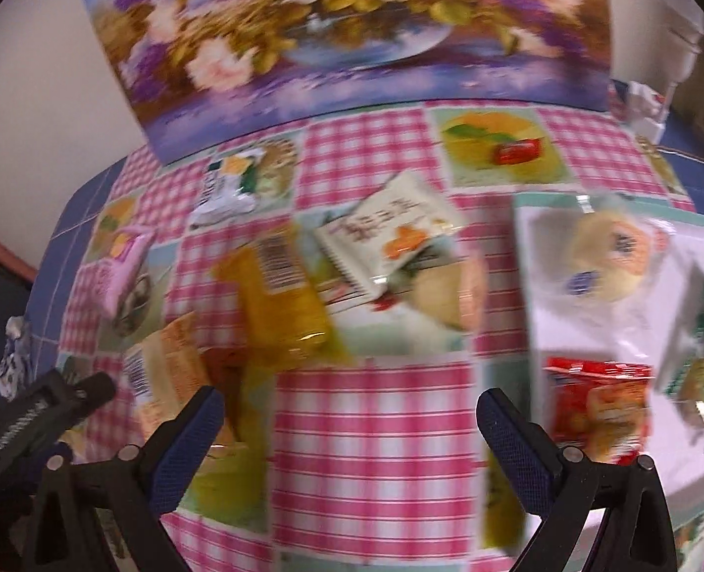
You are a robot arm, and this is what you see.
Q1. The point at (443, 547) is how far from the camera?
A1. The depth is 4.8 inches.

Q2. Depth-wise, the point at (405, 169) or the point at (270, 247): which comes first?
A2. The point at (270, 247) is nearer the lens.

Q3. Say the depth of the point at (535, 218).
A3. That's 7.2 inches.

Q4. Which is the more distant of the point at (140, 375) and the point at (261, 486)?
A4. That's the point at (261, 486).

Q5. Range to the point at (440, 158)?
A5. Around 9.3 inches.

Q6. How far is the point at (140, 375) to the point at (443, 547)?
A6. That's roughly 8.0 inches.

